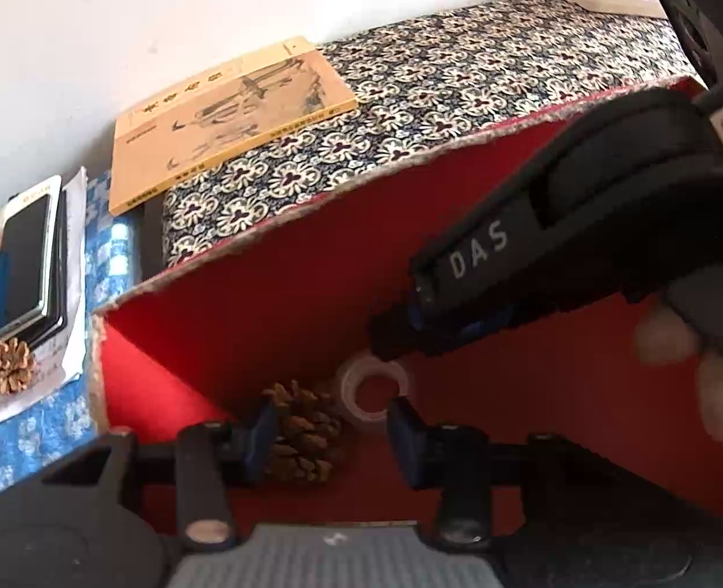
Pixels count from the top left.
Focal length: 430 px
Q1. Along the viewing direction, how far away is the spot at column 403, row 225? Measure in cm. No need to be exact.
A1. 15 centimeters or so.

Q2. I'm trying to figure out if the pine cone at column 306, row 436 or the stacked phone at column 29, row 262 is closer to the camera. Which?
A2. The pine cone, by the look of it.

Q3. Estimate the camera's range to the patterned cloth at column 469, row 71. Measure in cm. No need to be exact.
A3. About 37 centimeters.

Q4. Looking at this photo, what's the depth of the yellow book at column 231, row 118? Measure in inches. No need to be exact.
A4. Around 15 inches.

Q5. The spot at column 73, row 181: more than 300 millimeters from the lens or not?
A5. Yes.

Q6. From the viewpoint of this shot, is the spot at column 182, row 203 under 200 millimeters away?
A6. No.

